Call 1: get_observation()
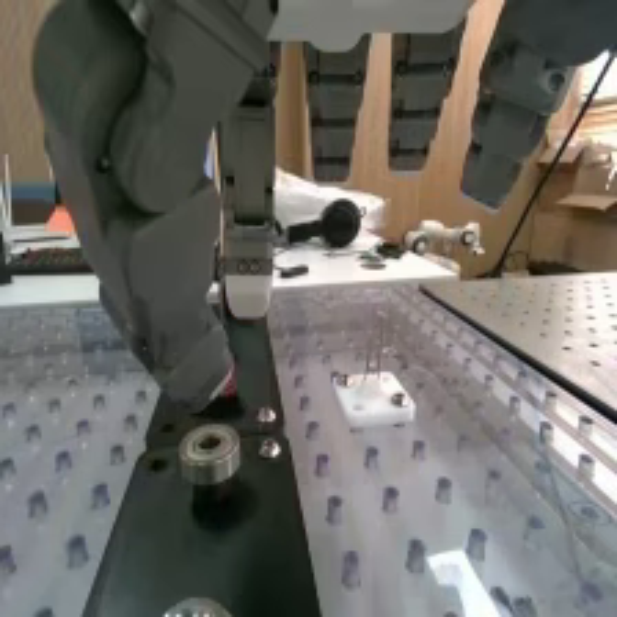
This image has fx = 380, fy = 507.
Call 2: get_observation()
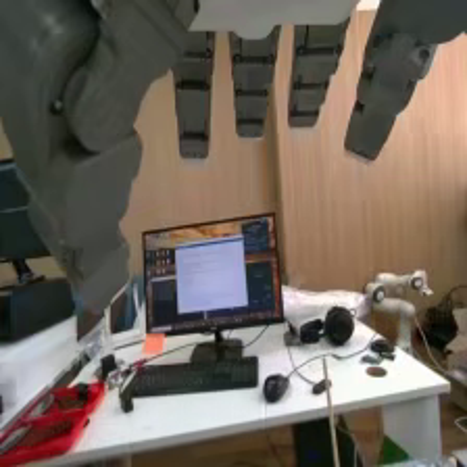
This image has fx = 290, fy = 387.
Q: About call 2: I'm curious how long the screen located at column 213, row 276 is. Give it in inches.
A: Roughly 20.4 inches
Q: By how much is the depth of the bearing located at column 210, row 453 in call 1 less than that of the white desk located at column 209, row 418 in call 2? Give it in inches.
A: 24.2 inches
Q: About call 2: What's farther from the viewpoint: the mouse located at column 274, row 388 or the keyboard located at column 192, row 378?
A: The keyboard
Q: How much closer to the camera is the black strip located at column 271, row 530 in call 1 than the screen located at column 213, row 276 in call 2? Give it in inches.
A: 38.1 inches
